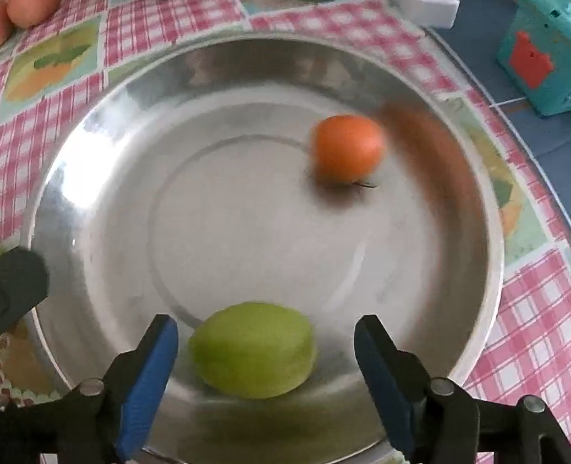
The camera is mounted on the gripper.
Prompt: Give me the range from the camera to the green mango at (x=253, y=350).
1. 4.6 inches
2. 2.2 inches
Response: 1.

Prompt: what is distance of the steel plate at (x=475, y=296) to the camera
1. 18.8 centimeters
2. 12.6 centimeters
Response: 2.

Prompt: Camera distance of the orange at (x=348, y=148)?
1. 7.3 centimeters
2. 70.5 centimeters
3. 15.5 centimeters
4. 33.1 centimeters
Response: 3.

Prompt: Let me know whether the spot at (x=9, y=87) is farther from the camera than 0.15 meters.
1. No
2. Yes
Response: 2.

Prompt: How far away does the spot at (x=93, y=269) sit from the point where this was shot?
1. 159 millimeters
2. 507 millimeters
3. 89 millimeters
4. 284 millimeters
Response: 1.

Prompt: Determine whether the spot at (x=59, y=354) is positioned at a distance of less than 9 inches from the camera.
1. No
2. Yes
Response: 2.

